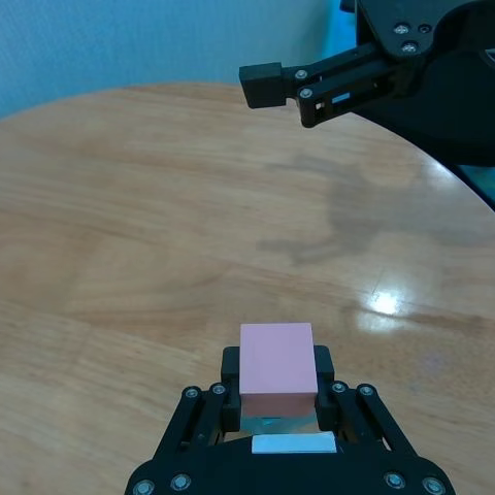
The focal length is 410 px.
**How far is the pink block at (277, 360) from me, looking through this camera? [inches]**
6.2 inches

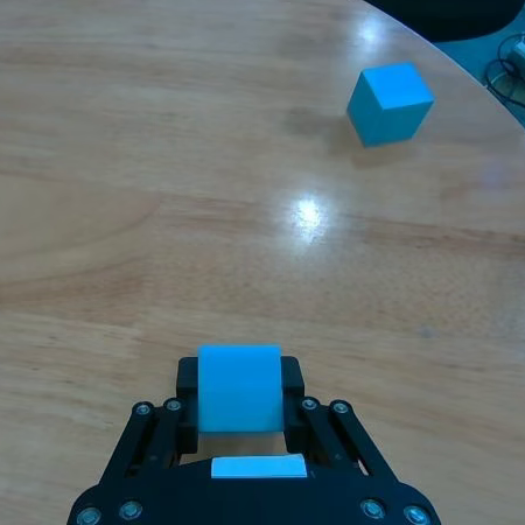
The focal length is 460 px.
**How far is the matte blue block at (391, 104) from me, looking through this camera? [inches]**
9.4 inches

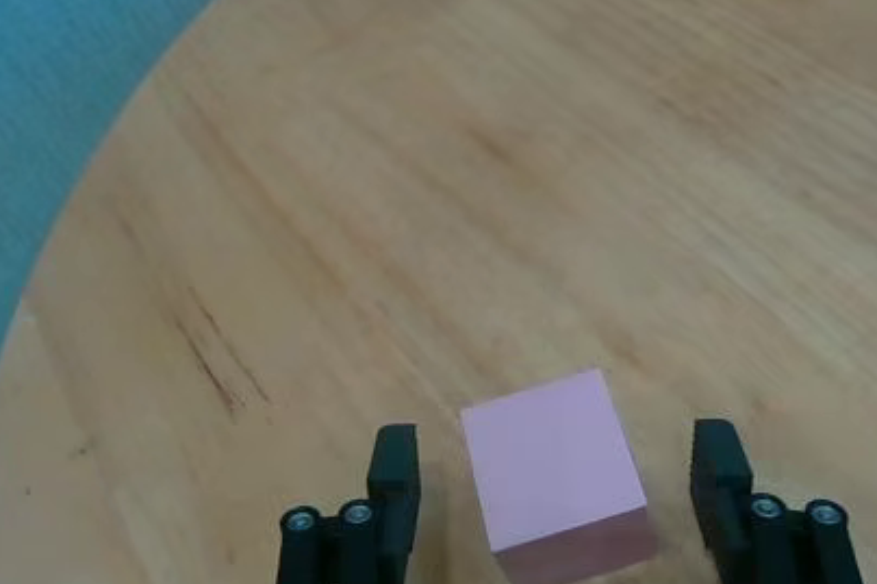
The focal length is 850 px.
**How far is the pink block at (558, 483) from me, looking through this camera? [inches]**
6.3 inches

